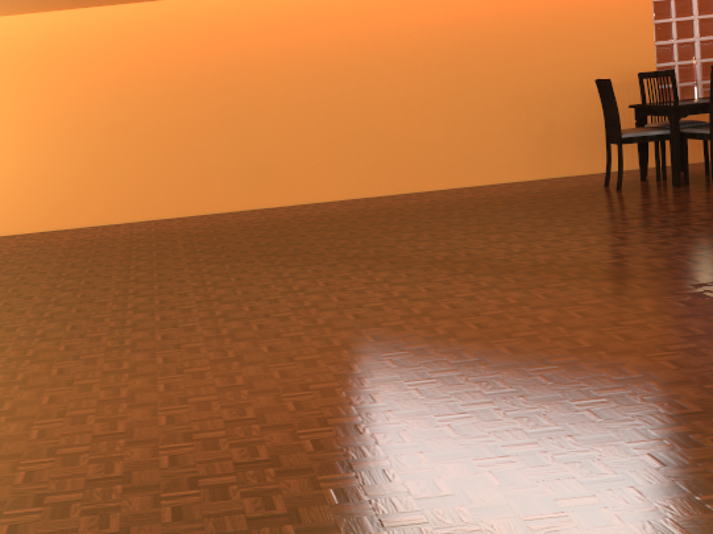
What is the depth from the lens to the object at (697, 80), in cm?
835.3
